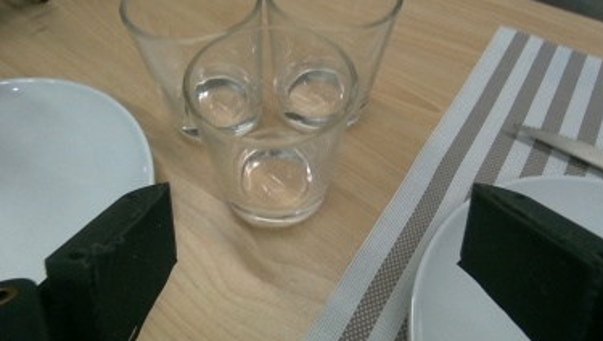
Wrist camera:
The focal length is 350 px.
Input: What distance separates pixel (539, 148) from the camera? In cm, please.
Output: about 23.9 centimetres
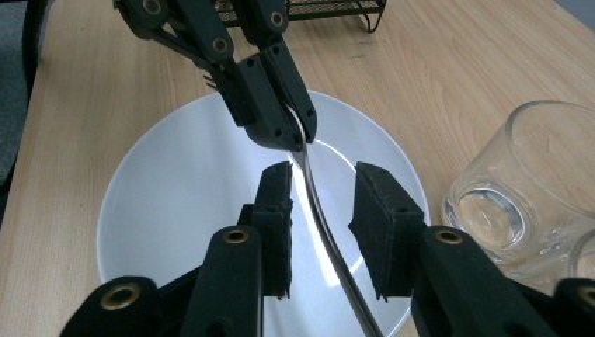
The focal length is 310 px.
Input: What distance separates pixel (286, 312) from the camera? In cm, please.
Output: about 17.3 centimetres
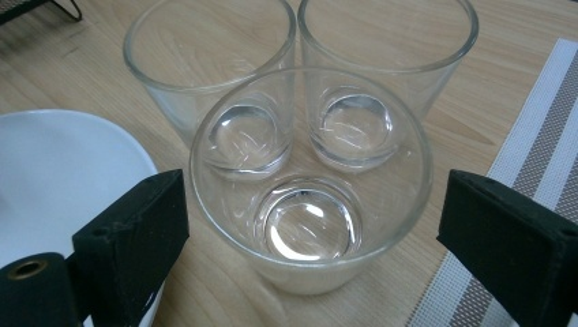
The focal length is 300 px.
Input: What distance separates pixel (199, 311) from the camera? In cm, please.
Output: about 14.6 centimetres
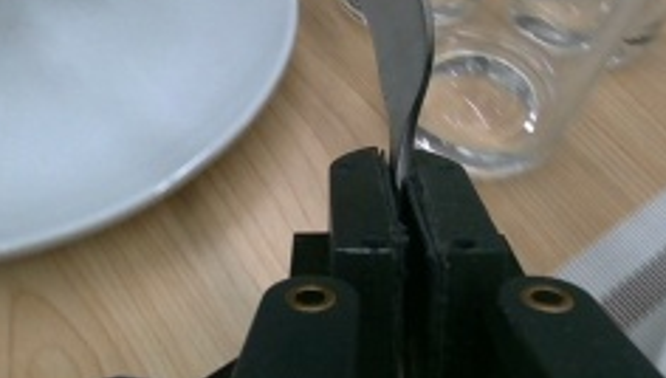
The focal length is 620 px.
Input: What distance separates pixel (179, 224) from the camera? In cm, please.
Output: about 19.7 centimetres
